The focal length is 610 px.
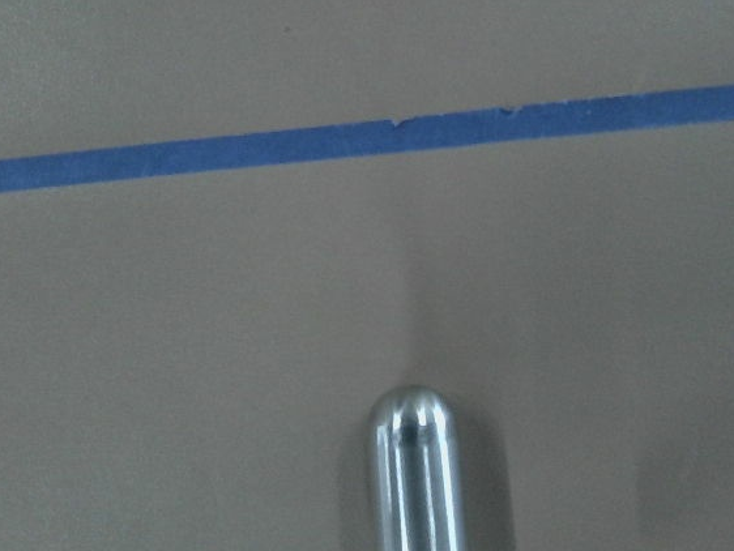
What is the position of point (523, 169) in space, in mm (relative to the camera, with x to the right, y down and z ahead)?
(45, -30, 172)

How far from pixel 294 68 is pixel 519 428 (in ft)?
0.404

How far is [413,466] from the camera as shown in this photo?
17.1 cm

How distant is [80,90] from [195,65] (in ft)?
0.119

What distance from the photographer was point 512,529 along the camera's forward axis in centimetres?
17.3

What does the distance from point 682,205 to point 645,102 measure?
3.1 centimetres

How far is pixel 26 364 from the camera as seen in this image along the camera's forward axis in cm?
18.8

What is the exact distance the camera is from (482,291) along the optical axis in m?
0.173

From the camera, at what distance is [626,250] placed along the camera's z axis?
0.556ft

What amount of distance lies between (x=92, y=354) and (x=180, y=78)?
8.7 cm

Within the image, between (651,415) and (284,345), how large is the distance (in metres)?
0.107

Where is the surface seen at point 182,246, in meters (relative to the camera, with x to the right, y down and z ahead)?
(-0.055, -0.009, 0.182)

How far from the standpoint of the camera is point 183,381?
18.3cm

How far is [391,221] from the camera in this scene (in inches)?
6.92

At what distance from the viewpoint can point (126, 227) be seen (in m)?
0.184

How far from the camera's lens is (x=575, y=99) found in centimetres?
17.0

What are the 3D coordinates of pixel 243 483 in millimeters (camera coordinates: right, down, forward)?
(-36, 62, 181)

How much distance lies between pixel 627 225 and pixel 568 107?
0.037 metres
